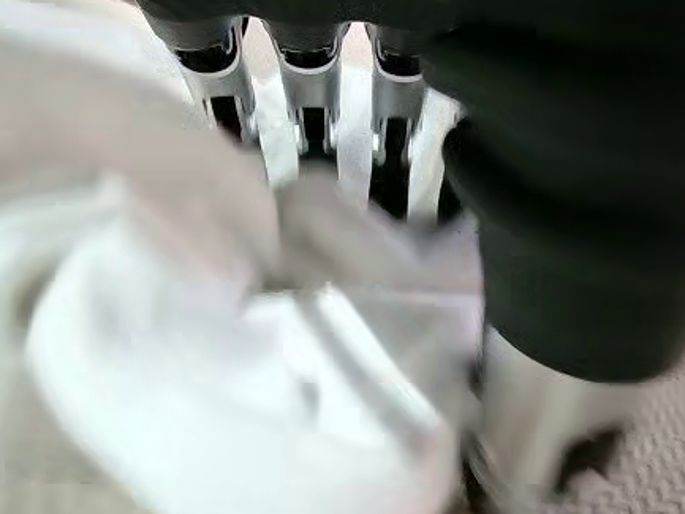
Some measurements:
Find the real distance, not the image one, between point 478,404 and point 98,508. Tell me briefly. -> Estimated: 6.1 cm.
is the camera less than 9.5 cm away from point 582,287 -> yes
At what distance from the camera does point 620,479 appear? Tell me briefly. -> 8.2 cm or so.
Depth estimate for point 173,388, please. Tell me briefly. -> Roughly 7.5 cm.
I'm wondering how far point 351,206 is from point 173,388. Tell me briefly. -> It's about 8.3 cm.
How far does point 351,206 lie from the point of view of this shot? Tell me briefly. -> The depth is 14.5 cm.
What depth does the camera see point 98,508 at? Tell me briefly. -> Depth: 6.8 cm.
